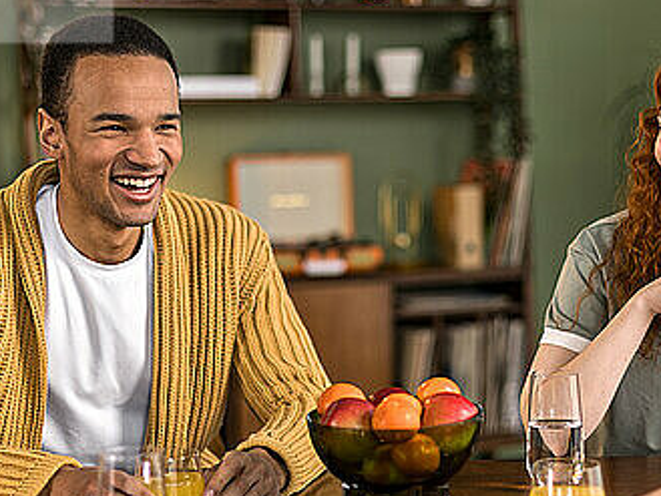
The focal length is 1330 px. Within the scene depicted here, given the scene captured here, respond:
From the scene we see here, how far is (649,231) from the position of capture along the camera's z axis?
2.26 meters

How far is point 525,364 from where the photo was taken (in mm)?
4197

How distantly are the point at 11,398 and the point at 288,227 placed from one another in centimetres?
220

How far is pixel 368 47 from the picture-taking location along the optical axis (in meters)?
4.34

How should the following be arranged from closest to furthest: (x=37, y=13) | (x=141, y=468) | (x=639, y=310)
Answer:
(x=141, y=468) < (x=639, y=310) < (x=37, y=13)

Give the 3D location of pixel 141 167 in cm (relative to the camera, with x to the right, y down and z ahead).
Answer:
(-31, -13, 223)

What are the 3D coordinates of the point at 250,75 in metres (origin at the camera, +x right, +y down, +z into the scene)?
(-0.25, -0.54, 4.18)

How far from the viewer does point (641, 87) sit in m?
4.52

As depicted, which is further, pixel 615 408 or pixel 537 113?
pixel 537 113

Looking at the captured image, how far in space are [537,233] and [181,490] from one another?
9.94 feet

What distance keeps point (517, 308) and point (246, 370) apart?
2.14 meters

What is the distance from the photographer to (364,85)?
171 inches

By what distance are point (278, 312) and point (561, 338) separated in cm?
48

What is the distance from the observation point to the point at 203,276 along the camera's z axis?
2232 millimetres

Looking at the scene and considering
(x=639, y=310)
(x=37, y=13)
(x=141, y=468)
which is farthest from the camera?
(x=37, y=13)

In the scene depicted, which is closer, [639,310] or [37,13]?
[639,310]

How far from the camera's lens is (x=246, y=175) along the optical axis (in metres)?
4.21

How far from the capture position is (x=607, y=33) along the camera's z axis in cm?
451

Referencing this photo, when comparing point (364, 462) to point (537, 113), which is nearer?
point (364, 462)

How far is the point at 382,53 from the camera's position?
421cm

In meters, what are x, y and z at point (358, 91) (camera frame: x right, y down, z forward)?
(0.09, -0.50, 4.28)

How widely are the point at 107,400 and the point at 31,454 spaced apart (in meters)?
0.45

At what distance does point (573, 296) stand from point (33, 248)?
0.90m
